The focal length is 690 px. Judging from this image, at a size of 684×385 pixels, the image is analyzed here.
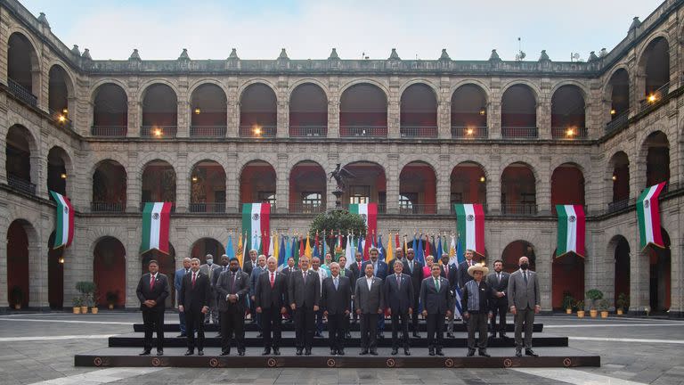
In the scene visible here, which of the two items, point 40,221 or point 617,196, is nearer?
point 40,221

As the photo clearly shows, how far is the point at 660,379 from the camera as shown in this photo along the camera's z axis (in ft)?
40.1

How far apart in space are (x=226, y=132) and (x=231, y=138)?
115cm

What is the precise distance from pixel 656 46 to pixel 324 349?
28.5 m

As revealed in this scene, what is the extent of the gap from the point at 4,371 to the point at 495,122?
3279cm

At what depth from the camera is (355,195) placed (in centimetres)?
4403

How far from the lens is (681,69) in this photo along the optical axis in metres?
31.1

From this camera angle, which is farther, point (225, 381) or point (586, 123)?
point (586, 123)

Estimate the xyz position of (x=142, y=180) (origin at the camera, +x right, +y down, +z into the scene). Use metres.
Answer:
(-12.29, -0.74, 42.44)

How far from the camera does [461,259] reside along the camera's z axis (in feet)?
88.5

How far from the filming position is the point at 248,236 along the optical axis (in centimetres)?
3912

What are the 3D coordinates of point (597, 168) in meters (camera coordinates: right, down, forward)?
(14.76, -1.37, 39.94)

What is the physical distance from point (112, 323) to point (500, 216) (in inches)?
897

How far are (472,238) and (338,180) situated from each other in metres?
18.3

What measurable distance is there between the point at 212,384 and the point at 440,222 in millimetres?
29269

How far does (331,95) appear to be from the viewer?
134 feet

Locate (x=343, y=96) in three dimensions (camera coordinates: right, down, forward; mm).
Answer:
(82, -5910, 42625)

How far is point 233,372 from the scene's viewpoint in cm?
1305

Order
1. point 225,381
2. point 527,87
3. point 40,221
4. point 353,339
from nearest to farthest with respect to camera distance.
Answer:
point 225,381
point 353,339
point 40,221
point 527,87

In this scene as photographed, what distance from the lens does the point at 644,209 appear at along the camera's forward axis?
3262 cm

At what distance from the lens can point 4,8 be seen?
3177cm

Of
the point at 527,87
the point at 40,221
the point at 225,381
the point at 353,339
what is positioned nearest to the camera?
the point at 225,381

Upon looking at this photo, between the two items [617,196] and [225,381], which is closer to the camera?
[225,381]
